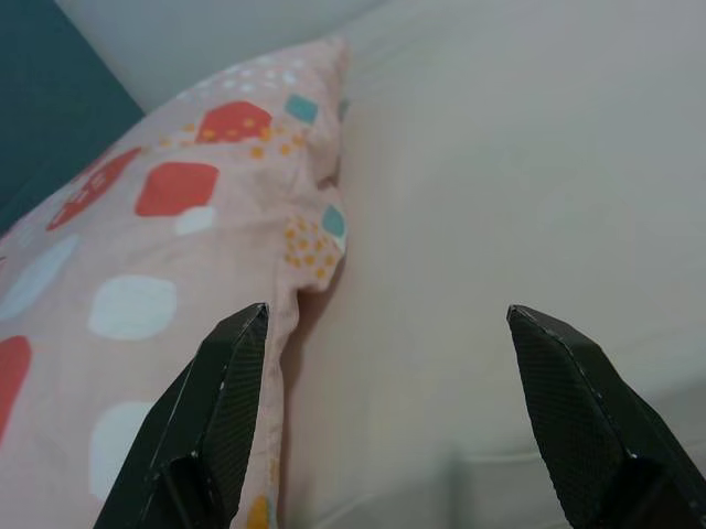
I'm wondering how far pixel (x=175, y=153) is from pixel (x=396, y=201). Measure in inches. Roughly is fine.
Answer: 7 in.
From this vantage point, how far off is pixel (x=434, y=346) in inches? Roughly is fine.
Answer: 10 in.
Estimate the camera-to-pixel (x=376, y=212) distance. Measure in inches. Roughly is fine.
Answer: 14 in.
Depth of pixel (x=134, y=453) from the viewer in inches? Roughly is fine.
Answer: 3 in.
